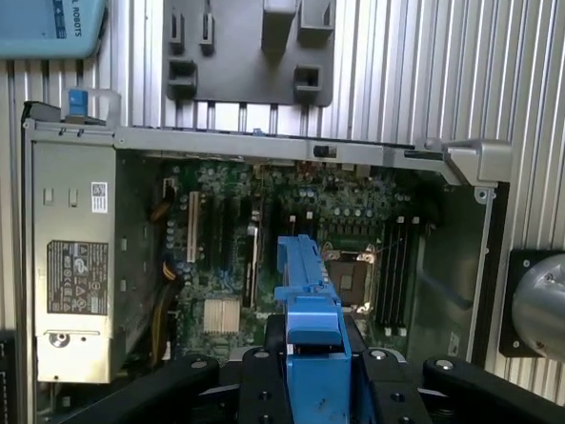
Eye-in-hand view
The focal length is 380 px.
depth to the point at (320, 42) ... 46.2 centimetres.
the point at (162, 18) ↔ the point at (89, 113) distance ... 18.9 centimetres.
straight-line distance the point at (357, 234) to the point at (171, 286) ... 23.7 centimetres.
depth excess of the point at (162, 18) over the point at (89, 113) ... 11.8 centimetres.
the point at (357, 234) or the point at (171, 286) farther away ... The point at (357, 234).
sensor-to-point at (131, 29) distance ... 44.4 centimetres.
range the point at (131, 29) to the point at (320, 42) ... 22.9 centimetres.
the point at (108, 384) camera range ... 40.6 centimetres.
